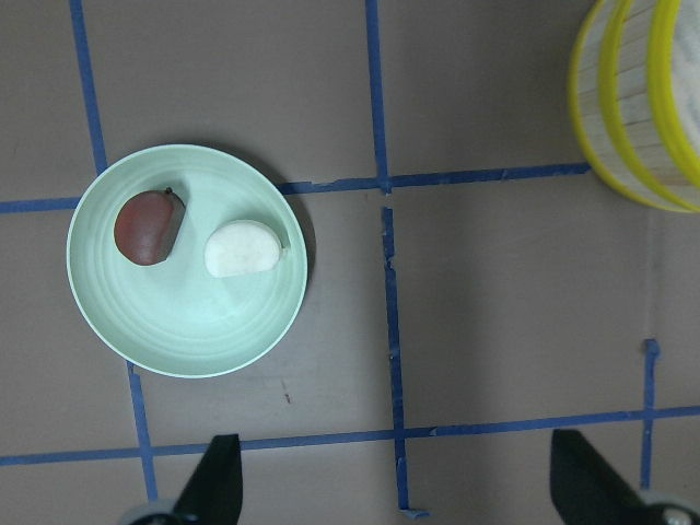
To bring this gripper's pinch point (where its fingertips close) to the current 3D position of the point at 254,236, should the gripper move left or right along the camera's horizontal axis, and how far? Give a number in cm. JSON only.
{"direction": "left", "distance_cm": 9.2}

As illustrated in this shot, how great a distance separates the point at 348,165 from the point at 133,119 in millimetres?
185

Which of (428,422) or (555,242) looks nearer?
(555,242)

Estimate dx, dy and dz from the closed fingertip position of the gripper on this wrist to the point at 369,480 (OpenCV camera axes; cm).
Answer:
(0.3, 15.4, 33.5)

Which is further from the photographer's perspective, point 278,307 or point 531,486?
point 531,486

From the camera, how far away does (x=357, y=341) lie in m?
0.469

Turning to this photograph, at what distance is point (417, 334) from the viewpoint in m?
0.469

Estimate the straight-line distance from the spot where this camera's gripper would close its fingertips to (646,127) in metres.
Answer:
0.301

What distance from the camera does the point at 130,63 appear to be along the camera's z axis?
41.9 cm

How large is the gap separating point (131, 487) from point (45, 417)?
0.344 ft

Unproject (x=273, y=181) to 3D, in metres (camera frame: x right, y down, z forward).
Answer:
(-0.068, -0.072, 0.440)

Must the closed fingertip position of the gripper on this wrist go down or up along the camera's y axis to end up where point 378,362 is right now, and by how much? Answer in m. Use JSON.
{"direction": "down", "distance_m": 0.034}

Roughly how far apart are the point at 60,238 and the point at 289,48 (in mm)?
258

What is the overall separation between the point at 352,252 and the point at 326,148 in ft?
0.306

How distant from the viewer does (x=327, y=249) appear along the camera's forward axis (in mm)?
452

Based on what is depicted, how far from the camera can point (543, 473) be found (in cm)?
49.8

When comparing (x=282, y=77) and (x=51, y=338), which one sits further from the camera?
(x=51, y=338)

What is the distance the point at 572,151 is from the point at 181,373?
1.291ft

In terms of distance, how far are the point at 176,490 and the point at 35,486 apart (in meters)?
0.135

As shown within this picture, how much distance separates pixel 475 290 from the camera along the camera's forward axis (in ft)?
1.518

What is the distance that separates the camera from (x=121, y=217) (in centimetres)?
40.1

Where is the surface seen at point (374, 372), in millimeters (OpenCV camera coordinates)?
(20, 101, 475)

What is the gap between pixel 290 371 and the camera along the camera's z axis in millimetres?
472

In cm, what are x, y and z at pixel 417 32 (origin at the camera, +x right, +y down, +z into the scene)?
(5.3, -19.3, 42.0)

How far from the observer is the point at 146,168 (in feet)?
1.380

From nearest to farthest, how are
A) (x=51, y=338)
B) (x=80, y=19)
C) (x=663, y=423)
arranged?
(x=80, y=19), (x=51, y=338), (x=663, y=423)

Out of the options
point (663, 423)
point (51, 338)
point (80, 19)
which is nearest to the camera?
point (80, 19)
